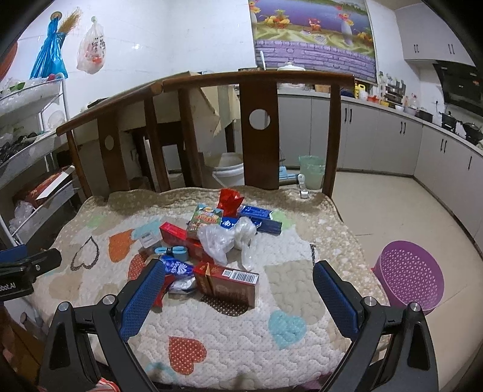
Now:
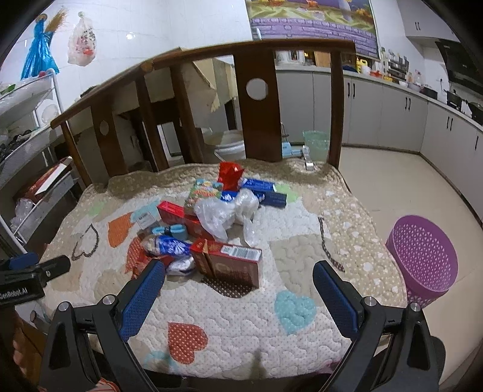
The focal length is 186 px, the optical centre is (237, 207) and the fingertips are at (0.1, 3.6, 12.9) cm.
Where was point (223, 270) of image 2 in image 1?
[223, 291]
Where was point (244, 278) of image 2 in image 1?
[241, 298]
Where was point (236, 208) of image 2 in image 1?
[236, 235]
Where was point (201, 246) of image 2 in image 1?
[203, 269]
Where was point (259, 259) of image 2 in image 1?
[256, 282]
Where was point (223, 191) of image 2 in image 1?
[223, 217]
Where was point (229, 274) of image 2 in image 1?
[227, 295]
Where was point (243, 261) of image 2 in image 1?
[242, 284]
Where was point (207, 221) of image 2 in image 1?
[209, 246]
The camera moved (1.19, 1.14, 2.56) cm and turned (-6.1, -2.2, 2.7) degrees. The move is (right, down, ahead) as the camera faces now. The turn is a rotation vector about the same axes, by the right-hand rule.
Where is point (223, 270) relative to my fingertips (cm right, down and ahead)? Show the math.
Match in image 1: (223, 291)
Lens distortion: too large to triangulate
Depth ≈ 23.2 cm
Right of the camera ≈ -1.8 cm
Down from the camera ≈ 8.2 cm
Offset = (right, down, depth) - fingertips = (-1.8, 8.2, 23.2) - (0.1, 3.6, 12.9) = (-1.9, 4.6, 10.3) cm
Between the fingers? no
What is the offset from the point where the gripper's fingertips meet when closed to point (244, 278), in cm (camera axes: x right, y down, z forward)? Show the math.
Match in image 1: (241, 298)
Lens distortion: small
Without the rotation = (241, 298) rotated by (6.1, 2.2, -2.7) degrees = (251, 274)
Shift in x = 251 - 244 = 7 px, too small to triangulate
Depth ≈ 22.6 cm
Right of the camera ≈ 0.9 cm
Down from the camera ≈ 9.0 cm
Offset = (right, down, depth) - fingertips = (0.9, 9.0, 22.6) - (0.1, 3.6, 12.9) = (0.8, 5.4, 9.7) cm
Between the fingers? no
